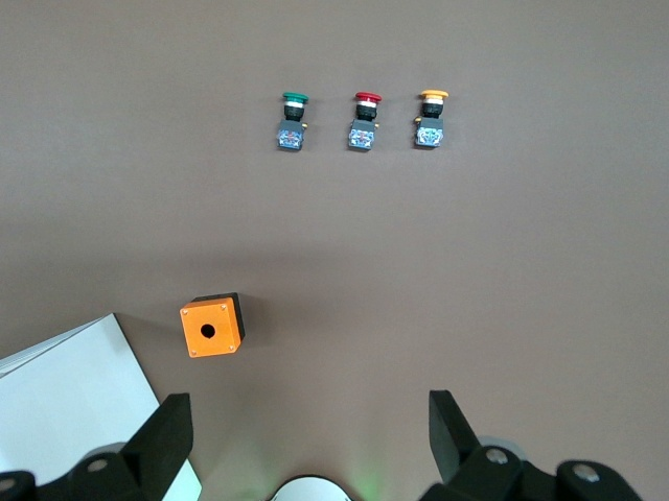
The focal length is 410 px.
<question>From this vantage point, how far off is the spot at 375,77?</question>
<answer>about 59.4 centimeters</answer>
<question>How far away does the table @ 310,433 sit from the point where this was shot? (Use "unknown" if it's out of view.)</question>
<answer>about 69.3 centimeters</answer>
